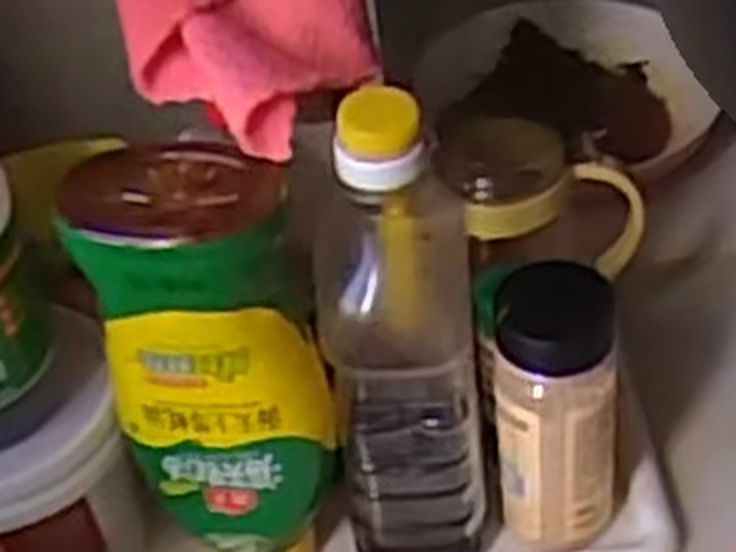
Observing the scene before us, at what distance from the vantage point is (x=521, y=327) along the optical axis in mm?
650

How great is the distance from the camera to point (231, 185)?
60.8 cm

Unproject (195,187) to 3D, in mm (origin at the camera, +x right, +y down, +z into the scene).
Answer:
(-72, -36, 611)

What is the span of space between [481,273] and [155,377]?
208 mm

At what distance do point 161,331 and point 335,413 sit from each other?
0.10m

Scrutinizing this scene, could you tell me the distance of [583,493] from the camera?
71.4 cm

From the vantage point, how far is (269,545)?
70.7 cm

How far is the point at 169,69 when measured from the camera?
0.64 m

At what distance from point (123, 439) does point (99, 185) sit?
131mm

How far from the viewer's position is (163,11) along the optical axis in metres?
0.67

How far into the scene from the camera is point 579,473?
706 mm

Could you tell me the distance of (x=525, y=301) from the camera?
2.145 feet

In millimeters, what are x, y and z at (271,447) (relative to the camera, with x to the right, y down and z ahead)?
(-44, 79, 665)

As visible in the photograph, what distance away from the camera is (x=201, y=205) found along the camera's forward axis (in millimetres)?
606

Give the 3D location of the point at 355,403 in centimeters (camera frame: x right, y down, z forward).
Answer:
(-0.6, 5.8, 65.9)

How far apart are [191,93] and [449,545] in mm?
259

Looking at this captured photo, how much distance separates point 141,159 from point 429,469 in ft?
0.65

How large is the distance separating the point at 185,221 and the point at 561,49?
1.880 ft
